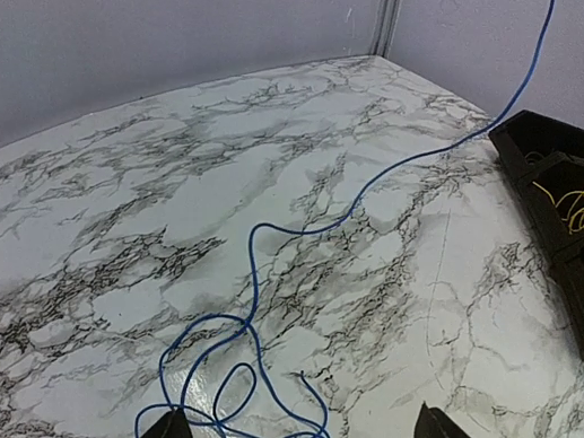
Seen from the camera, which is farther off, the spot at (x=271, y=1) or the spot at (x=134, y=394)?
the spot at (x=271, y=1)
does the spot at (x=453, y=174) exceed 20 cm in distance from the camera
yes
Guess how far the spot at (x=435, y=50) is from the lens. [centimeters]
71.1 cm
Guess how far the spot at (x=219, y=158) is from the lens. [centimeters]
41.9 cm
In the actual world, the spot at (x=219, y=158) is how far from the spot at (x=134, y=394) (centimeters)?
27.2 cm
